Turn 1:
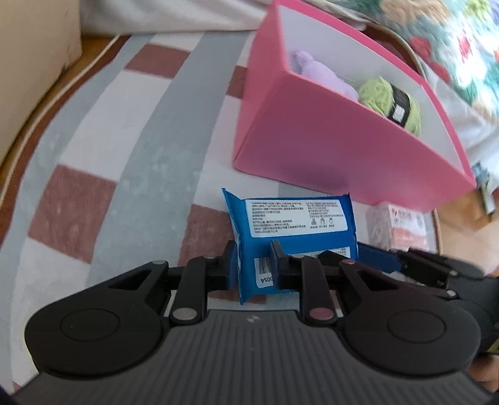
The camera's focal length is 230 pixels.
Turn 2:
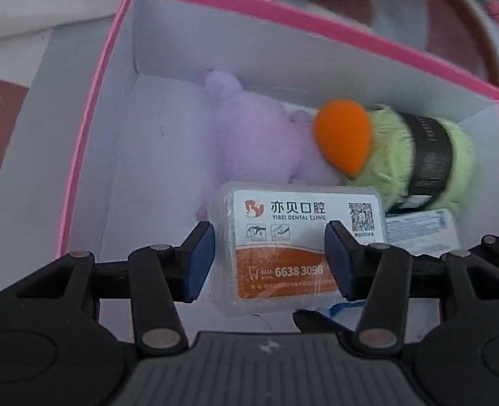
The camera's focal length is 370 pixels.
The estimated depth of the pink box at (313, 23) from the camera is 19.0 centimeters.
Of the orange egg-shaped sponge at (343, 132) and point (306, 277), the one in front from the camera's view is point (306, 277).
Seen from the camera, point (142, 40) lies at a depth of 21.8 centimeters.
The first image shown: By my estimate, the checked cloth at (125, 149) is 17.7 centimeters from the camera.
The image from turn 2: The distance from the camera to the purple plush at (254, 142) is 23.8 centimeters.
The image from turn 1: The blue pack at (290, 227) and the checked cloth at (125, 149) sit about 15.1 centimeters from each other.
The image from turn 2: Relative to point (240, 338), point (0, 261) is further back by 14.5 centimeters.
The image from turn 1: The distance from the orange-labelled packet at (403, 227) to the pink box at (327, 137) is 14.4 centimeters.
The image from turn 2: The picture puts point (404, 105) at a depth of 26.3 centimeters.
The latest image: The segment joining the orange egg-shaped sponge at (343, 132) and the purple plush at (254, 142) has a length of 5.9 centimeters.
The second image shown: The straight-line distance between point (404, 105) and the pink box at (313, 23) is 11.5 centimeters.
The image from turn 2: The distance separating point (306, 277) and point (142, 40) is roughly 17.8 centimeters.
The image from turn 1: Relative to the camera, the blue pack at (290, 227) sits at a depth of 17.2 centimeters.
